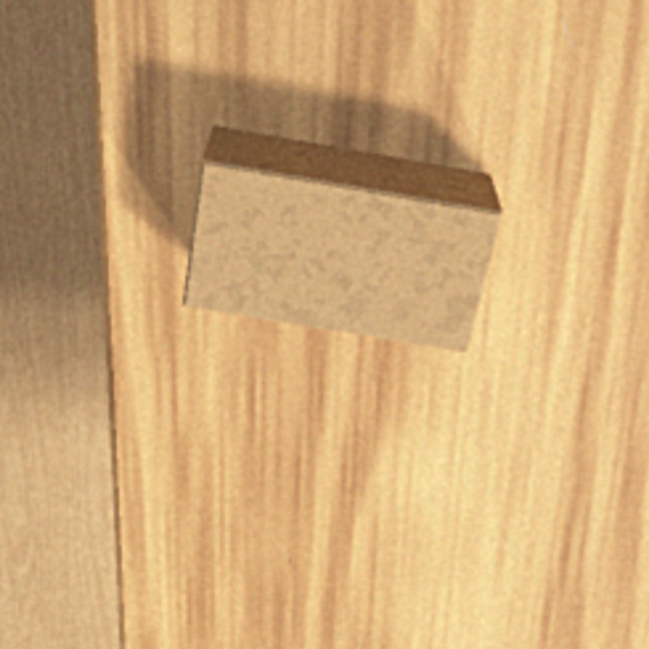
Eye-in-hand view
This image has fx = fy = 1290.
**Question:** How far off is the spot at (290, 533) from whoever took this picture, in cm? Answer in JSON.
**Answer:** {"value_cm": 34.5}

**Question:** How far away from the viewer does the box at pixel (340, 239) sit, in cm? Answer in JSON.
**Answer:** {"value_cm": 28.0}

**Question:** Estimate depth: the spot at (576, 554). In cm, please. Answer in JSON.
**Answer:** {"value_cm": 34.6}

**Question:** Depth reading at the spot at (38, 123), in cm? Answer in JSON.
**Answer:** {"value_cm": 110.7}

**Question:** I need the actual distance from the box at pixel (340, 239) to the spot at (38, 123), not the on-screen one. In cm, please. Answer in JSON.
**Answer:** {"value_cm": 87.7}

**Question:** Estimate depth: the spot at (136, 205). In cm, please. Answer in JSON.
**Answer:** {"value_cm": 30.6}

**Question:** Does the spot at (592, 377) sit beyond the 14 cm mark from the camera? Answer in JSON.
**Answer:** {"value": true}

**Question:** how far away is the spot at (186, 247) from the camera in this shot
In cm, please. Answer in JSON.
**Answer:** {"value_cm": 31.1}

